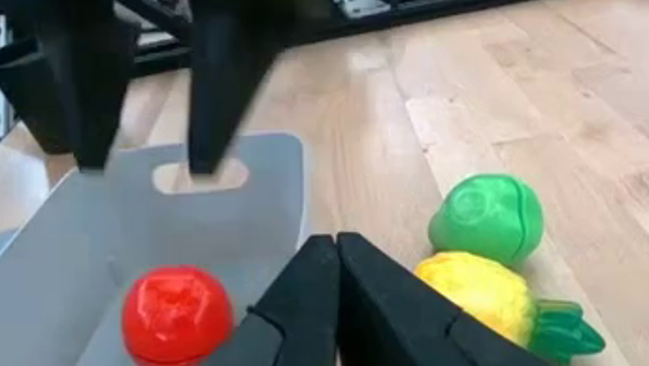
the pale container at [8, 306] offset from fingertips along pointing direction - 15.2 centimeters
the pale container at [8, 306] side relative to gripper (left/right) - left
